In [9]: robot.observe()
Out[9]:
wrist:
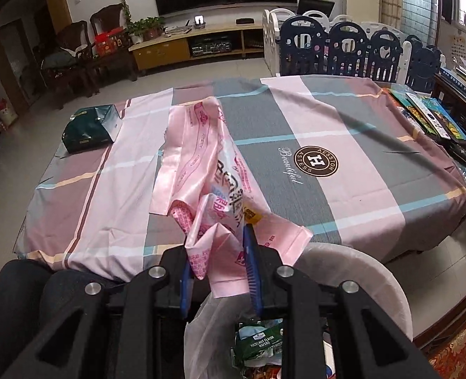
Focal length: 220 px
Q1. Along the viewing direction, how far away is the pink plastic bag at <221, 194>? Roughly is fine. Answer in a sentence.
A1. From the viewpoint of this photo, the pink plastic bag at <221, 194> is 111mm away.

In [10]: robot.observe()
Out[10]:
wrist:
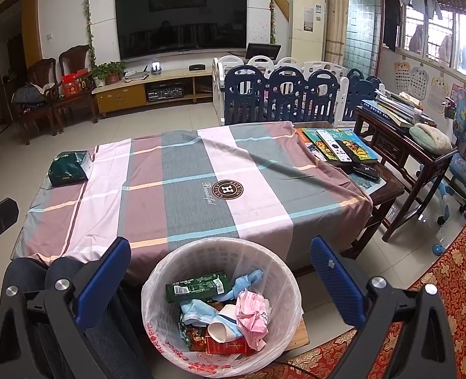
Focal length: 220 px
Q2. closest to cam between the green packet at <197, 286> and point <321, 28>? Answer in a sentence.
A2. Of the green packet at <197, 286> and point <321, 28>, the one in front from the camera's view is the green packet at <197, 286>.

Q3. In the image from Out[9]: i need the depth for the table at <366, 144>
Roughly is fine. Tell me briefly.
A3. From the lens, the table at <366, 144> is about 388mm away.

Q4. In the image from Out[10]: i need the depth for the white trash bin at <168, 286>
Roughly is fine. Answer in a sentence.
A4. Relative to the camera, the white trash bin at <168, 286> sits at a depth of 401mm.

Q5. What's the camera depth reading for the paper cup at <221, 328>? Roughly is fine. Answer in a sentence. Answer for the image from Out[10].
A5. Relative to the camera, the paper cup at <221, 328> sits at a depth of 362mm.

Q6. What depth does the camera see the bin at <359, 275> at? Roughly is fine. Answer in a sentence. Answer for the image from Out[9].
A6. The distance between the lens and the bin at <359, 275> is 246mm.

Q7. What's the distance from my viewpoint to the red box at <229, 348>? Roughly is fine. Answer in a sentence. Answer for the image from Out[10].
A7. Relative to the camera, the red box at <229, 348> sits at a depth of 371mm.

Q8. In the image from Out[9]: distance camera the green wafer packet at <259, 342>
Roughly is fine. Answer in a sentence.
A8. The camera sees the green wafer packet at <259, 342> at a depth of 238mm.

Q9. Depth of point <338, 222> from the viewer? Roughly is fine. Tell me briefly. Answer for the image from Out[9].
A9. The depth of point <338, 222> is 292mm.

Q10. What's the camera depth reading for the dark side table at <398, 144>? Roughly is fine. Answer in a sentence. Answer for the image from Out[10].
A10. The camera sees the dark side table at <398, 144> at a depth of 796mm.

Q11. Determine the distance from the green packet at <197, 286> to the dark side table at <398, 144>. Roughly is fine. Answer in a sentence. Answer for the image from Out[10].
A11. A string stretched from the green packet at <197, 286> to the dark side table at <398, 144> would measure 1021mm.

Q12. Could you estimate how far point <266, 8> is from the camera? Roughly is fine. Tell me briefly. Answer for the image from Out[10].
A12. Along the camera's viewing axis, point <266, 8> is 2159mm out.

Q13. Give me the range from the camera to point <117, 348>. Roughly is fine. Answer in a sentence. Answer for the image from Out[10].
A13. Relative to the camera, point <117, 348> sits at a depth of 262mm.

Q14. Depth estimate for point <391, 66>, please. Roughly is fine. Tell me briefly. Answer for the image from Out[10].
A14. Point <391, 66> sits 2534mm from the camera.

